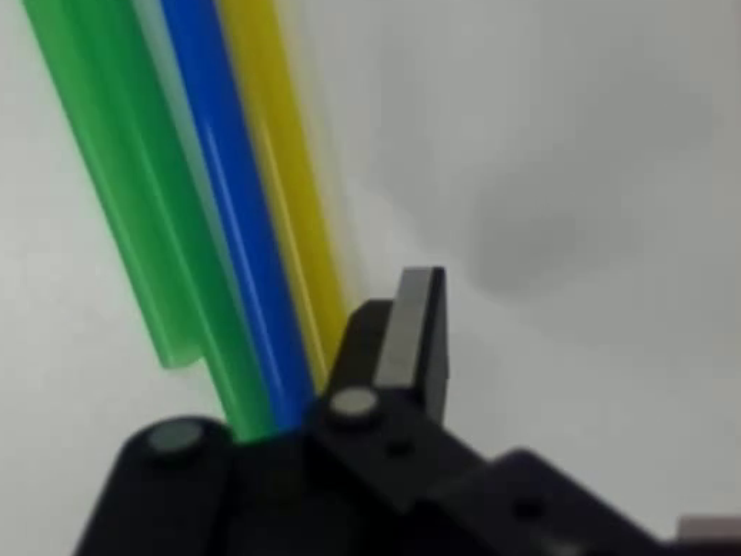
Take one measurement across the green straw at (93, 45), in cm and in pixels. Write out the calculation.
True size ≈ 1.6 cm
Edge pixels: (47, 64), (139, 28)
Size in the image = √((139 - 47)² + (64 - 28)²) = 99 px
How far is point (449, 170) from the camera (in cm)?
15.9
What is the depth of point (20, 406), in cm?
18.1
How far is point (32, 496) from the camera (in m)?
0.188
